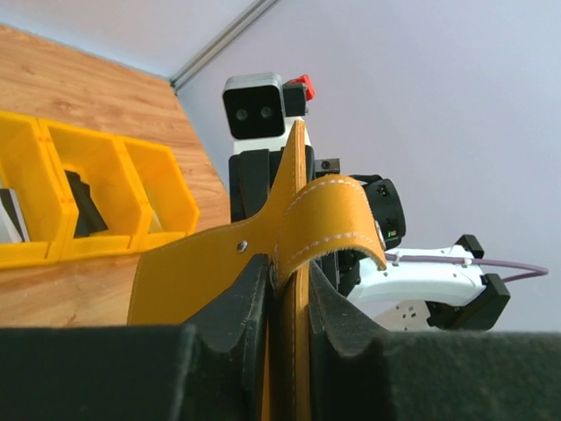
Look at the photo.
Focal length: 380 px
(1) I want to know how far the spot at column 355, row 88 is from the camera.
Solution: Maybe 88.1 cm.
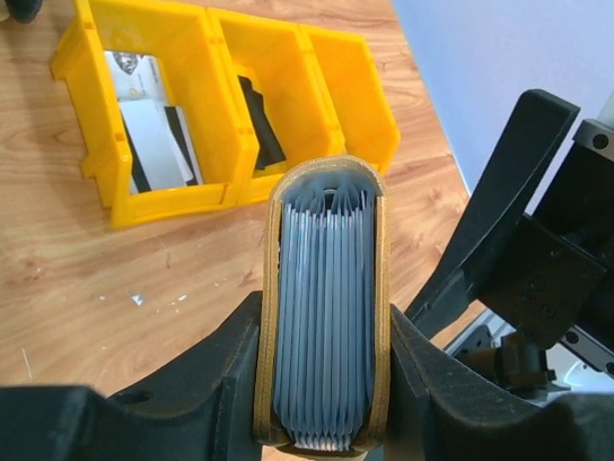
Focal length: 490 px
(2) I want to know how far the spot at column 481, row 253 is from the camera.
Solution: Maybe 18.5 cm.
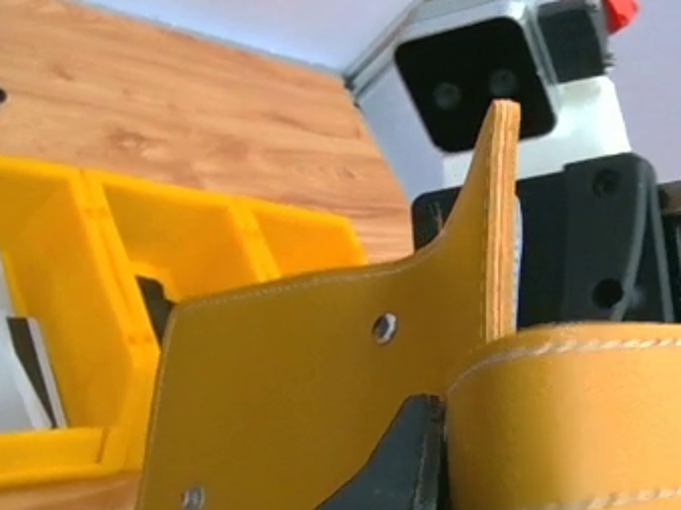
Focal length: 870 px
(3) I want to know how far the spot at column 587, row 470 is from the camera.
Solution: Maybe 8.6 cm.
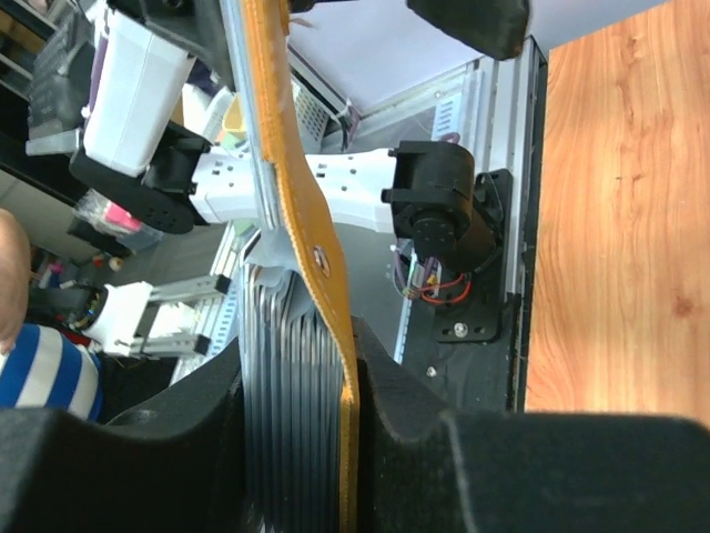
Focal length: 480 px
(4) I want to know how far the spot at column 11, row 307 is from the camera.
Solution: Maybe 83.1 cm.
